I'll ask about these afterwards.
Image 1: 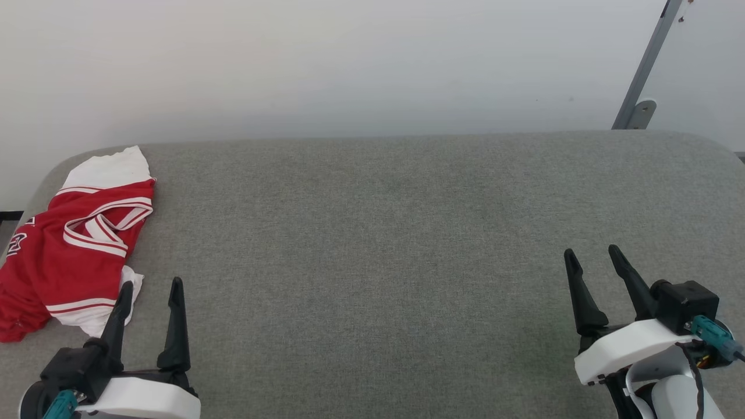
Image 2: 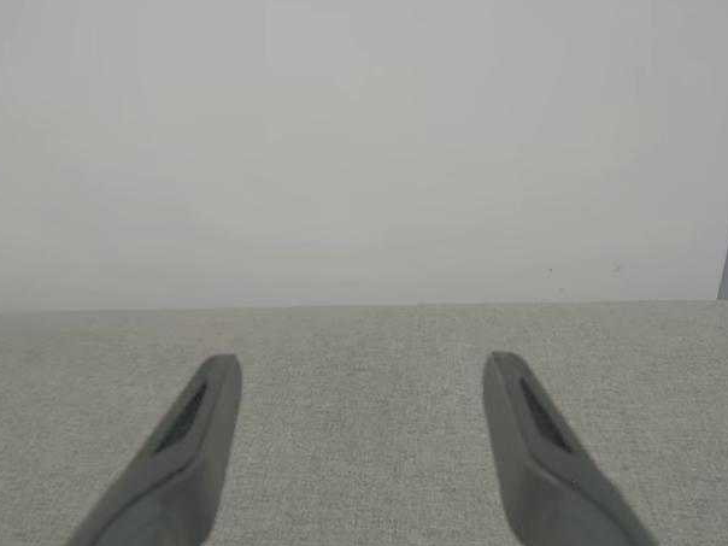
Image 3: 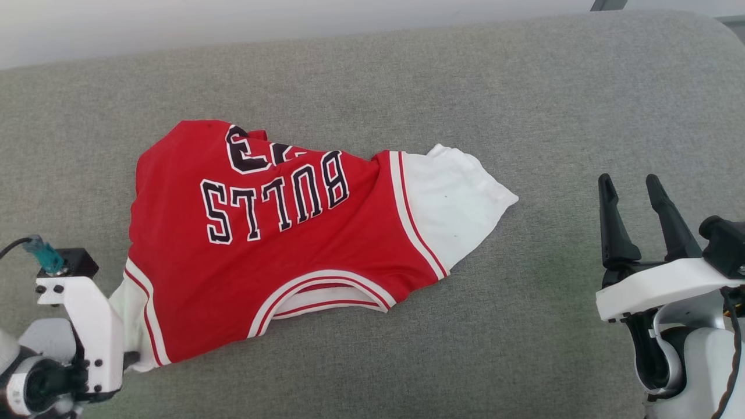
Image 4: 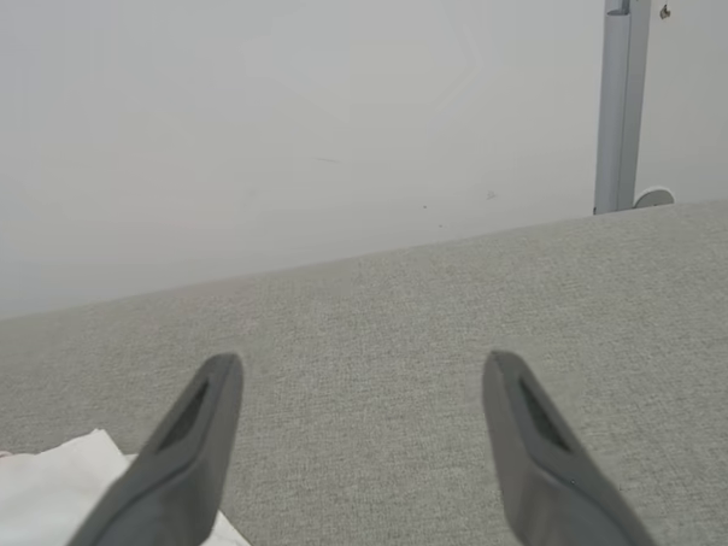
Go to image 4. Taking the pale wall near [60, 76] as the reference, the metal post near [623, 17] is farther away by 8 cm.
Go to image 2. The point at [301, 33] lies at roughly 54 cm from the camera.
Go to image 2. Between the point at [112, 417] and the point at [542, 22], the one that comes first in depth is the point at [112, 417].
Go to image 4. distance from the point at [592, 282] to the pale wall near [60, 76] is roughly 45 cm
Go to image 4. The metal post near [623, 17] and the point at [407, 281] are 39 cm apart.
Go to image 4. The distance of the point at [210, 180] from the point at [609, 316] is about 38 cm.
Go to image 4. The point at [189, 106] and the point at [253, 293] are 21 cm apart.
